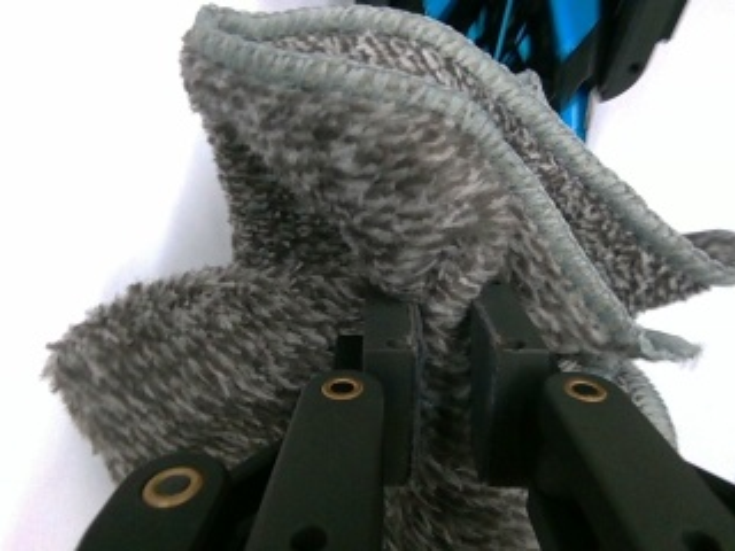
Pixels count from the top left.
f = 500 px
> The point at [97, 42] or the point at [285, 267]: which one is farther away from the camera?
the point at [97, 42]
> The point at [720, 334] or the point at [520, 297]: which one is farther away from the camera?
the point at [720, 334]
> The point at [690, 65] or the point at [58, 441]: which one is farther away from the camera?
the point at [690, 65]
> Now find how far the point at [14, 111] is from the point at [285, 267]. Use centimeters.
11.6 cm
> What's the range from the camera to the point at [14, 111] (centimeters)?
16.1 cm
